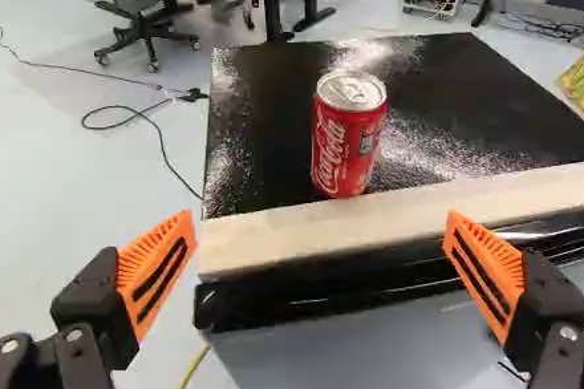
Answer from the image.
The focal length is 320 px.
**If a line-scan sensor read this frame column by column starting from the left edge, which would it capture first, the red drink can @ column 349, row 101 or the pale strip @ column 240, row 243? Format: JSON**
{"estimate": "the pale strip"}

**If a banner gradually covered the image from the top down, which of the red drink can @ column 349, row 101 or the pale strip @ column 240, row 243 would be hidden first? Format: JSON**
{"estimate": "the red drink can"}

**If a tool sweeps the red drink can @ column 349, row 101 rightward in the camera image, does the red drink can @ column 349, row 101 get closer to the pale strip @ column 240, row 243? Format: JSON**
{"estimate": "no"}

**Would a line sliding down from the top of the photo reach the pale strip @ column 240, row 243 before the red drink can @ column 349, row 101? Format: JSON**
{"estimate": "no"}

